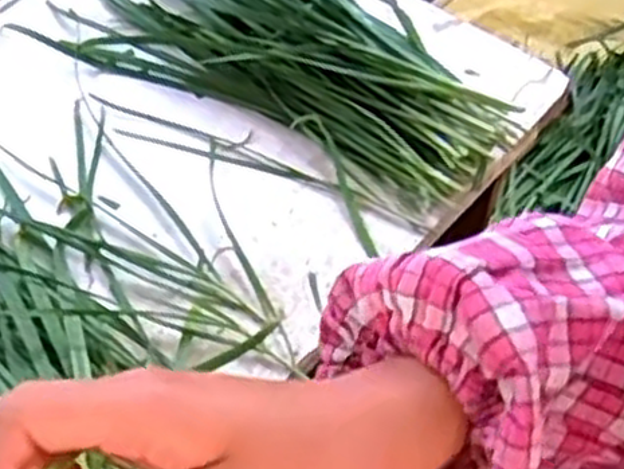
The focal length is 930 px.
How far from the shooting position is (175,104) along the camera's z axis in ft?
2.119

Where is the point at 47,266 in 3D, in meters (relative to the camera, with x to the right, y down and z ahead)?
(-0.163, 0.020, 0.561)

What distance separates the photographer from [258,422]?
0.752 ft

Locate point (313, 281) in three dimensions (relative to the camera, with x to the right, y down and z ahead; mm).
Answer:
(0, 28, 566)

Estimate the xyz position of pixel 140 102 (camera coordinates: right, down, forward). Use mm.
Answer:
(-121, -93, 648)

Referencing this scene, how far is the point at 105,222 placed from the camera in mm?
582

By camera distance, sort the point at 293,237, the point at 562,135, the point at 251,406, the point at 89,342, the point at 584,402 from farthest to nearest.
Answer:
the point at 562,135 → the point at 293,237 → the point at 89,342 → the point at 584,402 → the point at 251,406

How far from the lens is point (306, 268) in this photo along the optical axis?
1.871ft

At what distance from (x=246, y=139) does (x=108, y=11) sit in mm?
165

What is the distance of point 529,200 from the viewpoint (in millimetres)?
868

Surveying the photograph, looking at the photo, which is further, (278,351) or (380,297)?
(278,351)

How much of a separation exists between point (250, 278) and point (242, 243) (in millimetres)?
30

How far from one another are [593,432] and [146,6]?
1.703 ft

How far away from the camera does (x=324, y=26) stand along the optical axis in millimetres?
638

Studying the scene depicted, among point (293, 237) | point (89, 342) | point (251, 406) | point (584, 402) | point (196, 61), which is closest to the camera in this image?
point (251, 406)

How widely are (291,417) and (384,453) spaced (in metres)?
0.025

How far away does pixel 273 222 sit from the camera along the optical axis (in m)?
0.591

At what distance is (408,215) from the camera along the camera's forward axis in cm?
58.9

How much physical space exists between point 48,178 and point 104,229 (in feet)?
0.197

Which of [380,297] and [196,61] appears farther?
[196,61]

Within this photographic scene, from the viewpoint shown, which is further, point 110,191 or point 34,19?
point 34,19

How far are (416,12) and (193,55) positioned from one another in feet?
0.547

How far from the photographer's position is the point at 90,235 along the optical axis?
574 mm
